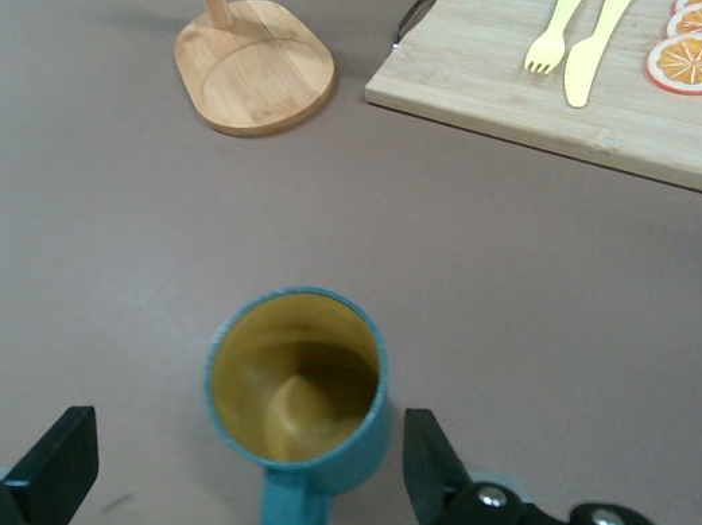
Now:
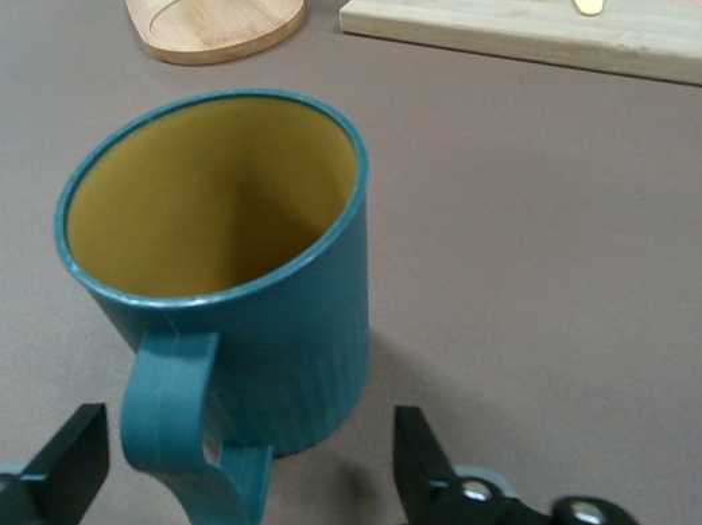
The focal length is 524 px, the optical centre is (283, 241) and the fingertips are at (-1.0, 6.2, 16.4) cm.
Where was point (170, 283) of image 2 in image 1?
[263, 405]
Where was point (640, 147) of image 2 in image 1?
[602, 246]
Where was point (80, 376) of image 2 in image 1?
[193, 430]
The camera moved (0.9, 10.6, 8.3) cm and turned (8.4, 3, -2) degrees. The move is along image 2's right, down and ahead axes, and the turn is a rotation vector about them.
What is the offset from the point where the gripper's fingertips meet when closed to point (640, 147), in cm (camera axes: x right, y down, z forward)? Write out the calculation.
In image 1: (602, 246)
Lens distortion: small
Without the rotation = (602, 246) rotated by (-8.4, -3, 2) degrees = (568, 333)
Disparity in y = 333 - 147 = 186 px
Pixels from centre = 333 - 241 = 92 px
Depth = (focal length * move down - pixels from centre * move ahead) / disparity = (524 * 10.6 - 92 * 8.3) / 186 = (5554.4 - 763.6) / 186 = 4790.8 / 186 = 25.8 cm
Right of the camera ~ 17.8 cm
Down from the camera ~ -4.7 cm
Offset = (right, down, depth) - fingertips = (17.8, -4.7, 25.8) - (-1.0, 6.2, 16.4) = (18.8, -10.9, 9.4) cm
Between the fingers? no
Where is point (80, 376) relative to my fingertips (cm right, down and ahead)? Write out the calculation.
In image 1: (193, 430)
Lens distortion: small
Without the rotation = (193, 430) rotated by (-8.4, -3, 2) degrees = (149, 521)
Disparity in y = 521 - 376 = 145 px
Pixels from centre = 521 - 241 = 280 px
Depth = (focal length * move down - pixels from centre * move ahead) / disparity = (524 * 10.6 - 280 * 8.3) / 145 = (5554.4 - 2324) / 145 = 3230.4 / 145 = 22.3 cm
Right of the camera = (x - centre x) * depth / focal length = (80 - 283) * 22.3 / 524 = -8.6 cm
Down from the camera = (y - centre y) * depth / focal length = (376 - 241) * 22.3 / 524 = 5.7 cm
Offset = (right, down, depth) - fingertips = (-8.6, 5.7, 22.3) - (-1.0, 6.2, 16.4) = (-7.6, -0.5, 5.9) cm
Between the fingers? no
